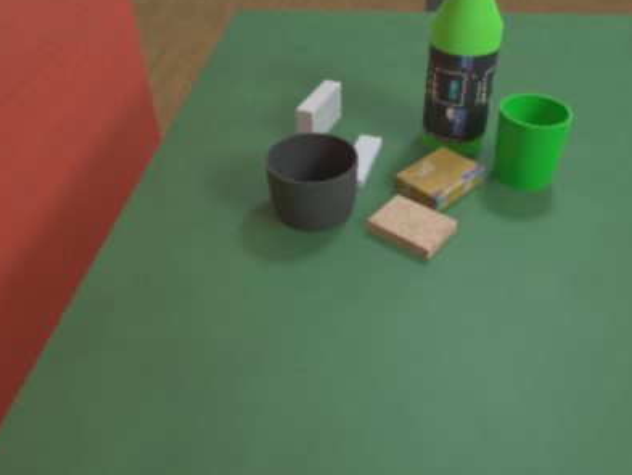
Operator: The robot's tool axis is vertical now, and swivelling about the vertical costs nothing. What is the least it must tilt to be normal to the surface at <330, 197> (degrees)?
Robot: approximately 88°
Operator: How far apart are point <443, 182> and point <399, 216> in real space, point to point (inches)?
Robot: approximately 2in
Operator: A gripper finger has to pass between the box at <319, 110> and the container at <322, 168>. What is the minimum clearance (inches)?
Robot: approximately 2in
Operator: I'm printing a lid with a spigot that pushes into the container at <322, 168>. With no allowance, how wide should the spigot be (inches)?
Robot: approximately 3in
